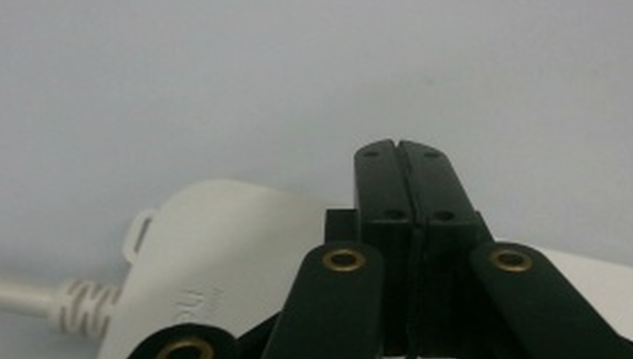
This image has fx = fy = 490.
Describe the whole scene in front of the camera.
A black gripper with its two fingers closed together reaches in from the bottom of the view. Behind it lies a white plastic object with a rounded end, a small loop and a thick white cord coming out on the left. The surface around it is plain and pale grey.
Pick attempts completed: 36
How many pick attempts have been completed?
36 pick attempts
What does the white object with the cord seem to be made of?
Hard plastic
Tell me the distance from the viewpoint to the strip @ (221, 246). Answer in a sentence.
It's about 4.4 in away.
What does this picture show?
It shows a closed black gripper in front of a white plastic device with a cord, on a plain grey surface.
